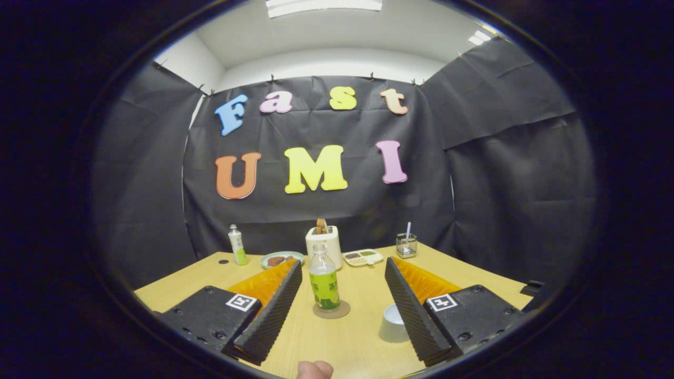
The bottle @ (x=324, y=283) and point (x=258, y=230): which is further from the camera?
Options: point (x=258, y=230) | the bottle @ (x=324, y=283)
point (x=258, y=230)

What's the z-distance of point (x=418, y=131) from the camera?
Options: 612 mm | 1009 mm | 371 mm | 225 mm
1009 mm

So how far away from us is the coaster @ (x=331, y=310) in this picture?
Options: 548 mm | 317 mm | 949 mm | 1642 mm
317 mm

